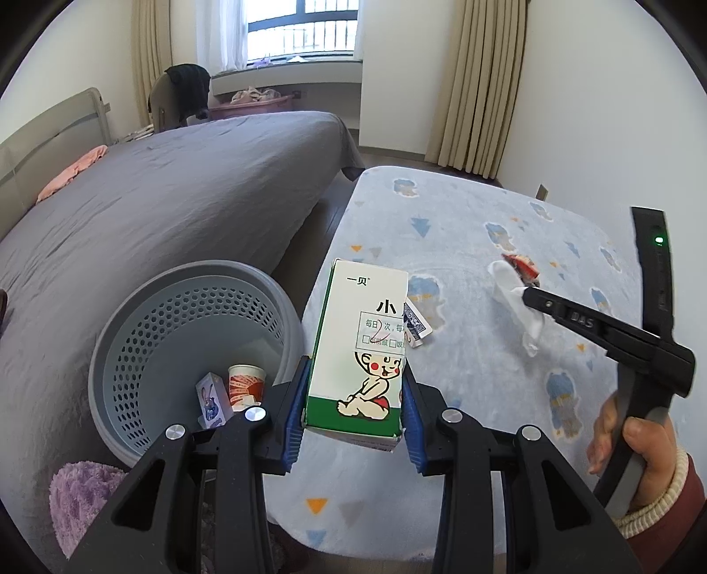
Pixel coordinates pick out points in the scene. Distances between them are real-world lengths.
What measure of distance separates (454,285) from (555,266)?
22.8cm

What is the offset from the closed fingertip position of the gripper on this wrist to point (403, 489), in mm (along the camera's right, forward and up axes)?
(39, 41, -117)

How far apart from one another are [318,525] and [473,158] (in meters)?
2.03

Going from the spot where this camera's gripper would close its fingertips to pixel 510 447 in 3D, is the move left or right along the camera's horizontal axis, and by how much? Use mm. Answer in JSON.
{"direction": "right", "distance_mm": 49}

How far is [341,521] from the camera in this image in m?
0.15

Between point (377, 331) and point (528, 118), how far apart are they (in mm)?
1769

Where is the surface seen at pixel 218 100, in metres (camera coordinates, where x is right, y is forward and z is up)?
(-1.282, 1.813, 1.847)

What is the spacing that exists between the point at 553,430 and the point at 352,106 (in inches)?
102.02

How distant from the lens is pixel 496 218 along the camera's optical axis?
0.46 m

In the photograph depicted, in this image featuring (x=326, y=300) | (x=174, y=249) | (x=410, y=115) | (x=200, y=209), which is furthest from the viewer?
(x=410, y=115)

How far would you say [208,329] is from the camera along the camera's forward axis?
372 millimetres

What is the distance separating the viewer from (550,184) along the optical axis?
968 mm

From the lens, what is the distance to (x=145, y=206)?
40.8 cm

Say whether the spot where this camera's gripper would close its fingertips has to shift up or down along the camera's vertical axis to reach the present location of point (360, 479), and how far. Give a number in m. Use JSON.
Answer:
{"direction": "down", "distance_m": 0.109}

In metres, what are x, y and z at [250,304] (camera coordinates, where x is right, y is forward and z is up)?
(-0.136, 0.338, -0.012)

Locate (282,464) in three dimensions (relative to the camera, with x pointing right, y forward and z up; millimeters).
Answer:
(-20, 64, -48)

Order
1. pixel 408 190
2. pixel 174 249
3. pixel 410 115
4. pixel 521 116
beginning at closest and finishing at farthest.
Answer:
1. pixel 174 249
2. pixel 408 190
3. pixel 521 116
4. pixel 410 115

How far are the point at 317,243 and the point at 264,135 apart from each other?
542 millimetres

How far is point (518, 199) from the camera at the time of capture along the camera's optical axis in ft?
1.77

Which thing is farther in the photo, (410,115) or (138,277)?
(410,115)

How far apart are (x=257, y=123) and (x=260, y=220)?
566 mm

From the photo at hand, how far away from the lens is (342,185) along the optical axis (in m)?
1.53

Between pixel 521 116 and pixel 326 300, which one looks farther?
pixel 521 116

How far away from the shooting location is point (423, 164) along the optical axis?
177.6cm

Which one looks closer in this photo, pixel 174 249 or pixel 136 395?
pixel 136 395

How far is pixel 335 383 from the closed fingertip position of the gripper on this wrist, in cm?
3.5

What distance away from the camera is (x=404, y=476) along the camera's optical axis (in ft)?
0.59
